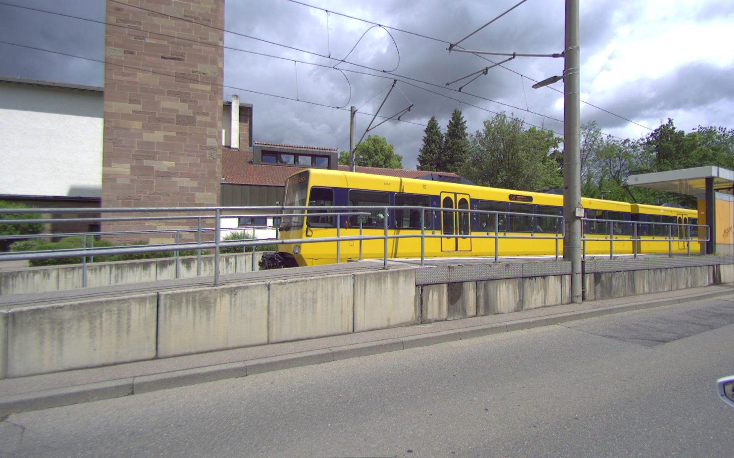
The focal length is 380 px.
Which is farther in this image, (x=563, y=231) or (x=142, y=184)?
(x=142, y=184)

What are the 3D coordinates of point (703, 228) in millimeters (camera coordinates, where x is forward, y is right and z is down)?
(11753, 10413, -96)

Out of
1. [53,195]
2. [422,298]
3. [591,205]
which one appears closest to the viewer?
[422,298]

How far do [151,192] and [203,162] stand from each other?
2814mm

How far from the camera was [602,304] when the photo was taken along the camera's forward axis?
300 inches

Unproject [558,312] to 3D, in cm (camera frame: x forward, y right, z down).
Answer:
(679, 340, 139)

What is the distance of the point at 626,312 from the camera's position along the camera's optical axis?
23.8 ft

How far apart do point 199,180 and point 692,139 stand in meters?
52.9

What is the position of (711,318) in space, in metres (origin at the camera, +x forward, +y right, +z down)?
(6.98, 6.33, 1.54)

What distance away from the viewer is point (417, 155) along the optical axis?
48.5m

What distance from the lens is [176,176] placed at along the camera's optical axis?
62.2 ft

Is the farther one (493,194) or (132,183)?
(132,183)

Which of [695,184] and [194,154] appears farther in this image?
[194,154]

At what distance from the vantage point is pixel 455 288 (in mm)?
6235

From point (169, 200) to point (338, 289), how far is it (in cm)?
1681

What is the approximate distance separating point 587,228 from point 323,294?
18201 millimetres

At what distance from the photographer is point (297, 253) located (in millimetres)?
10780

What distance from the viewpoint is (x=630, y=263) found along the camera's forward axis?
914 centimetres

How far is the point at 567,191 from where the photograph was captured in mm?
7976

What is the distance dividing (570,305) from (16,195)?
117 ft

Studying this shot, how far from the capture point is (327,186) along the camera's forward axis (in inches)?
438

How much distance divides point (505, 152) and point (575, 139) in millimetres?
20191

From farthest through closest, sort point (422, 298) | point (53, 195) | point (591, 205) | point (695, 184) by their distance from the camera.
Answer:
point (53, 195) → point (591, 205) → point (695, 184) → point (422, 298)
